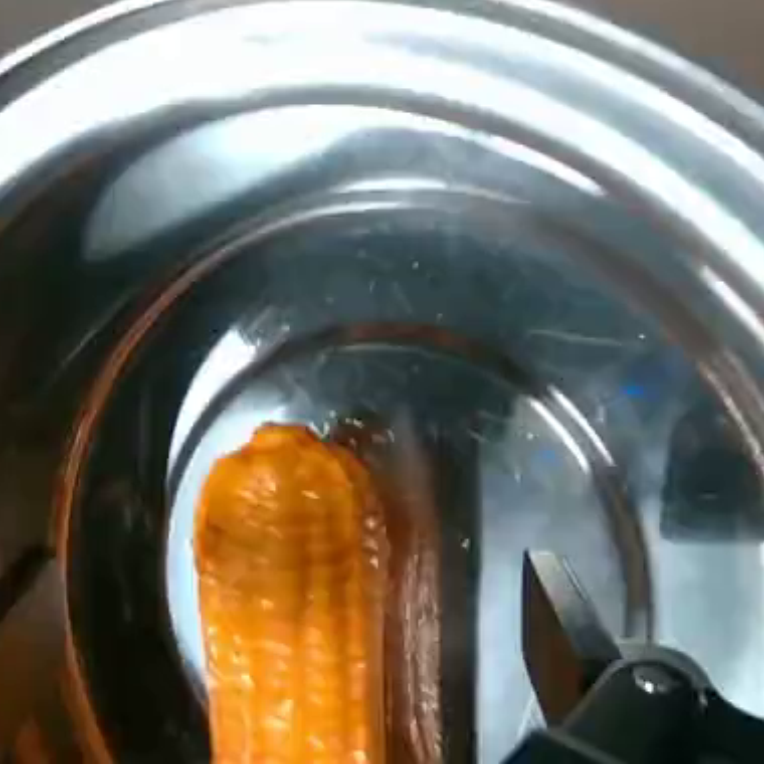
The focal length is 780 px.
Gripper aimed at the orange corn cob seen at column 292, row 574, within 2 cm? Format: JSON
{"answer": true}
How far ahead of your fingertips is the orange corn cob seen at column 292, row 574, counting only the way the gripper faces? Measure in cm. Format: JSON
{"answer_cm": 1}
